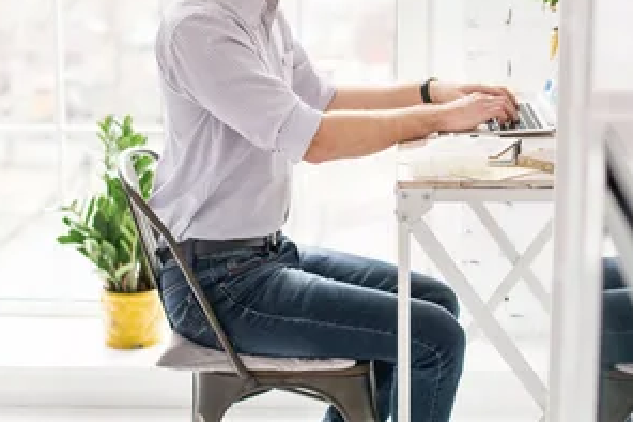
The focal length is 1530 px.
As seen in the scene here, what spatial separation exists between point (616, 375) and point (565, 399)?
238 mm

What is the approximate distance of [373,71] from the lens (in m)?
4.05

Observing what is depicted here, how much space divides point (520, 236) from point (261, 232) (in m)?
1.24

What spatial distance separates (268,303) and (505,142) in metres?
0.55

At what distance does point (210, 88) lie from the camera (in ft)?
9.07

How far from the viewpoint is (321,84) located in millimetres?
3293

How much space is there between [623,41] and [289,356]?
7.28 ft

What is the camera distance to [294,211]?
4164 millimetres

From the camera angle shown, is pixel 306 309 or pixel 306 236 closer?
pixel 306 309

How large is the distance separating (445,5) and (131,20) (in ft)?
2.80

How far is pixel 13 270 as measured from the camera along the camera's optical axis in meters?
4.30

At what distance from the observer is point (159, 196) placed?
2927 millimetres

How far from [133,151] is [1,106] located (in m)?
1.26

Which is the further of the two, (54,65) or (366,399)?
(54,65)

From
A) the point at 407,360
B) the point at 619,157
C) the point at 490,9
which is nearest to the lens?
the point at 619,157

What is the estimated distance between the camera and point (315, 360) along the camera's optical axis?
2.75 metres

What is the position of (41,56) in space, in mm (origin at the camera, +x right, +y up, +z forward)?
(-741, 416, 4135)

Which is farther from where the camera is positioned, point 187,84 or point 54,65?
point 54,65

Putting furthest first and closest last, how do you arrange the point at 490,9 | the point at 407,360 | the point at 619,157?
the point at 490,9
the point at 407,360
the point at 619,157

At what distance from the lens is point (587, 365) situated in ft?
2.30

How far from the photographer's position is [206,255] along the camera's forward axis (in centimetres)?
282

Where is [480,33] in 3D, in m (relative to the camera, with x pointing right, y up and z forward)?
(0.41, 0.45, 3.84)

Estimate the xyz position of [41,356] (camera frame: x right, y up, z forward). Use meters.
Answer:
(-0.70, -0.37, 3.96)
